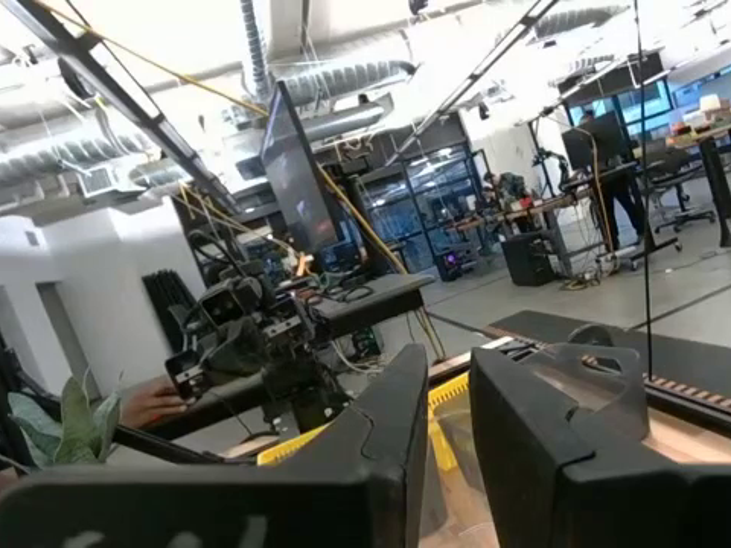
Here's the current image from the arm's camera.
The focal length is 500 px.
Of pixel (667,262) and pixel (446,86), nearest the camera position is pixel (667,262).
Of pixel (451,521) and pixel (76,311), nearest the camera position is pixel (451,521).
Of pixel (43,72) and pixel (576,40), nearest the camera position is pixel (43,72).
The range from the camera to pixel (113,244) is 5.01 m.
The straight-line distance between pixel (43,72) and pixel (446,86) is 3.44 m.
